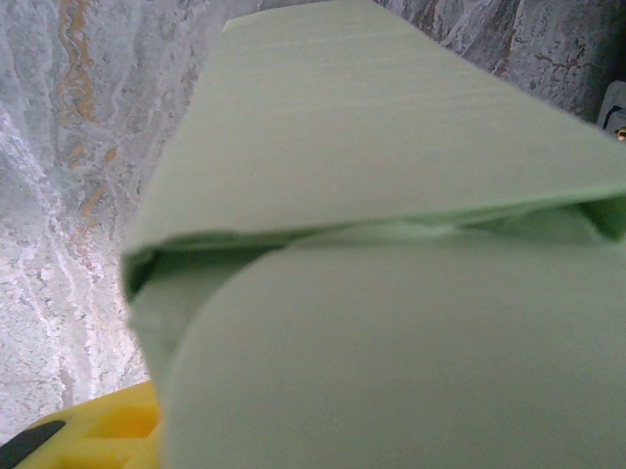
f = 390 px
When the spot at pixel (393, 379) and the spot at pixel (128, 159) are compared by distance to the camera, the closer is the spot at pixel (393, 379).
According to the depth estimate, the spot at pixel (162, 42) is 102 millimetres from the camera.
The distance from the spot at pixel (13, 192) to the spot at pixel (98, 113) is 37 millimetres.
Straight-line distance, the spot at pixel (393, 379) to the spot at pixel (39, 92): 115 millimetres.
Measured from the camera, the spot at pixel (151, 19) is 98 millimetres away.
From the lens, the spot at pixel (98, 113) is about 107 millimetres away.
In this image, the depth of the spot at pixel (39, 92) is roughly 101 millimetres.
